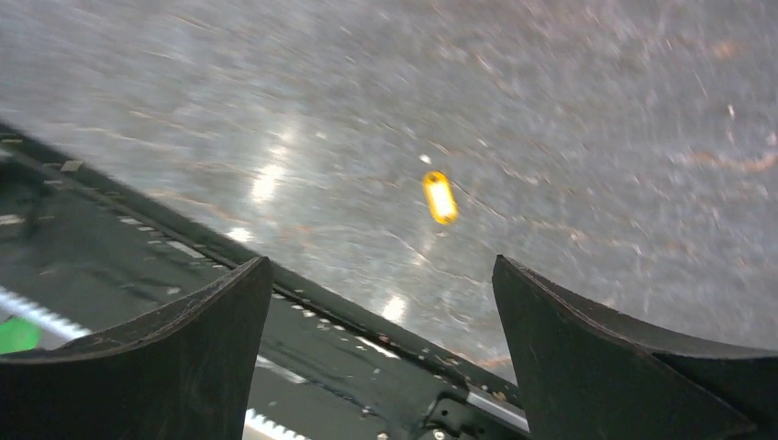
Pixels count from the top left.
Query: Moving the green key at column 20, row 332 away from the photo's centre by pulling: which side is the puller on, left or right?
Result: Left.
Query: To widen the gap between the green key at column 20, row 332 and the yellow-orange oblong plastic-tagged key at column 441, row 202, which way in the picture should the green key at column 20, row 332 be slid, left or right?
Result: Left.
